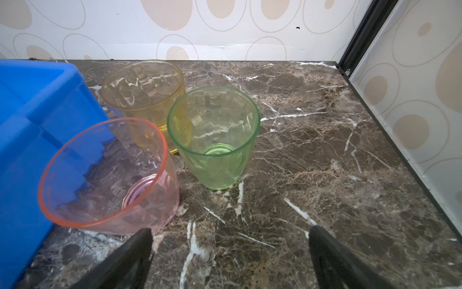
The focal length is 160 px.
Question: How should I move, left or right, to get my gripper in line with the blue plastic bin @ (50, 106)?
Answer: left

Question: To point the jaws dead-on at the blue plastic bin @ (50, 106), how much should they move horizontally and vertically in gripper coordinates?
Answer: 163 millimeters left / 49 millimeters up

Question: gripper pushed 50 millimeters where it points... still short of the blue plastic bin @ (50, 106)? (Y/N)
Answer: Y

